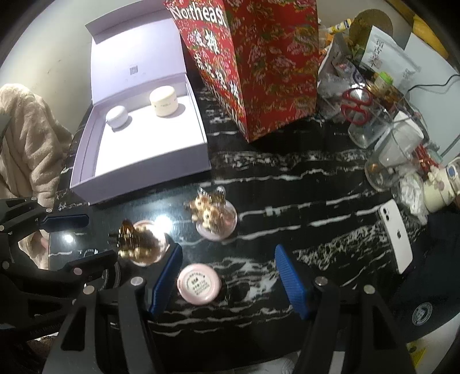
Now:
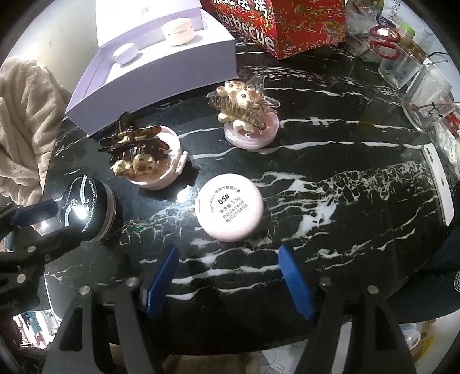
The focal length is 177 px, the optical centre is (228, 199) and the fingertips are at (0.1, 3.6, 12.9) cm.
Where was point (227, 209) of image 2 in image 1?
[197, 287]
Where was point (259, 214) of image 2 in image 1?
[217, 290]
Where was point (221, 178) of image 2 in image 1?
[192, 267]
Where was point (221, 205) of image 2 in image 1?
[193, 284]
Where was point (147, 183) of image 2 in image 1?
[145, 264]
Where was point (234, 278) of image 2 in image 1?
[203, 324]
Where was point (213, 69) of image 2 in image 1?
[189, 165]
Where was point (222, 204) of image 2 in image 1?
[193, 284]
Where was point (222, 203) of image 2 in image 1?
[193, 284]
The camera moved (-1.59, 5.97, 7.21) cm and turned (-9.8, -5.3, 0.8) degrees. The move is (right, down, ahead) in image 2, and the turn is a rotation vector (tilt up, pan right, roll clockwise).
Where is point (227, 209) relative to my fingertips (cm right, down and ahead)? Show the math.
Match in image 1: (197, 287)
Lens distortion: too large to triangulate
Estimated depth ≈ 12.2 cm
Right of the camera = (x - centre x) · depth / focal length = (227 - 228) · 12.2 / 177 = -0.1 cm
Down from the camera = (y - centre y) · depth / focal length = (209 - 199) · 12.2 / 177 = 0.7 cm
From the fingertips = (right, down, depth) - fingertips = (-0.1, 0.7, 12.2) - (0.1, 3.6, 12.9) = (-0.2, -2.9, -0.7) cm
Between the fingers? no
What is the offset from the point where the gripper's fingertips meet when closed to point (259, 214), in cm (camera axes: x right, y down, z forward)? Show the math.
Match in image 1: (217, 290)
Lens distortion: too large to triangulate
Estimated depth ≈ 12.1 cm
Right of the camera = (x - centre x) · depth / focal length = (259 - 228) · 12.1 / 177 = 2.1 cm
Down from the camera = (y - centre y) · depth / focal length = (214 - 199) · 12.1 / 177 = 1.0 cm
From the fingertips = (right, down, depth) - fingertips = (2.1, 1.0, 12.1) - (0.1, 3.6, 12.9) = (2.0, -2.6, -0.8) cm
Between the fingers? no
